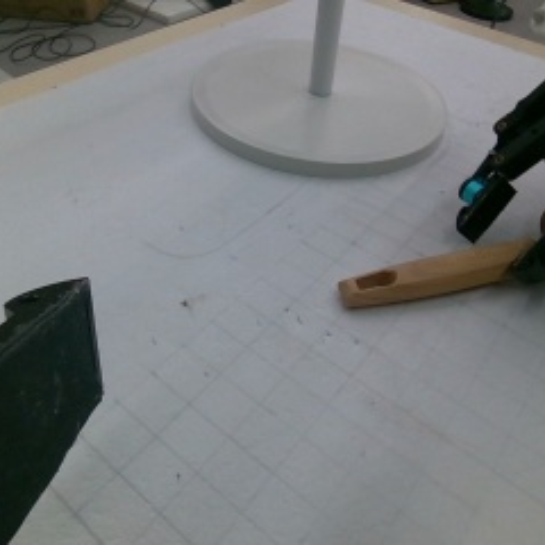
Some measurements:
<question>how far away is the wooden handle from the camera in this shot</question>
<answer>26.2 cm</answer>
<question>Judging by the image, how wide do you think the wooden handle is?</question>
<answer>2.0 cm</answer>
